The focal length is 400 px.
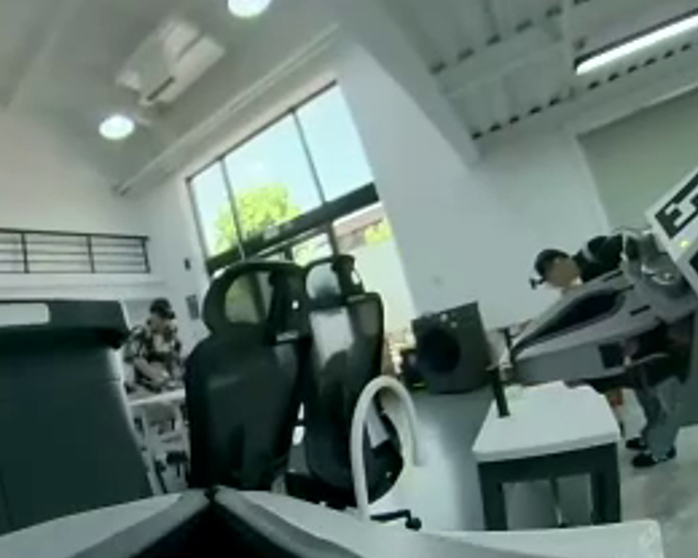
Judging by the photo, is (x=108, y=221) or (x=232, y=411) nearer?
(x=232, y=411)

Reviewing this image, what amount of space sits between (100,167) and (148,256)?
1.878 meters

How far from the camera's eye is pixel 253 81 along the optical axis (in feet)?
17.455

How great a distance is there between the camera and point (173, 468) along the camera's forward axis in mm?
2801

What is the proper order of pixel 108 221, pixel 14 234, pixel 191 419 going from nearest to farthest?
pixel 191 419, pixel 14 234, pixel 108 221

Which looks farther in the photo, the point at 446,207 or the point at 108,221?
the point at 108,221

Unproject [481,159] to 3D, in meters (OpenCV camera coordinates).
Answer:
(1.591, -1.371, 4.919)

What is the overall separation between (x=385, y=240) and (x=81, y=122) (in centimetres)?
522.5

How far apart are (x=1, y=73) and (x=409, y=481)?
6.849m

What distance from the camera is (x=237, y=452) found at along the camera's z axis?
85.9 centimetres

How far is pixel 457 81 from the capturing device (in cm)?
327.6

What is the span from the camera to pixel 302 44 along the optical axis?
504.1cm

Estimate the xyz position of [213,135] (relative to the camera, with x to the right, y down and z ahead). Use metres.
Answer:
(-2.065, -2.371, 6.137)

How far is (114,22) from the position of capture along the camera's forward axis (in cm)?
409.3

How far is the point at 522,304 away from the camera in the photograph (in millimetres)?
4776

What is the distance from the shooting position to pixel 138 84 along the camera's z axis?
4.979 meters

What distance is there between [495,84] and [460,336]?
2449 mm

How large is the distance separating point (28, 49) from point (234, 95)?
3026 mm

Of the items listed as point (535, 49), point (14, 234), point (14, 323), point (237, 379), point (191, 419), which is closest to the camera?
point (14, 323)

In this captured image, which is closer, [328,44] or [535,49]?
[535,49]

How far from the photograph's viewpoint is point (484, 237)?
4942 mm

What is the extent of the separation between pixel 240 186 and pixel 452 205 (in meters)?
3.185

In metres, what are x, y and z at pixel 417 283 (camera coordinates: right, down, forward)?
(0.837, 0.048, 5.213)
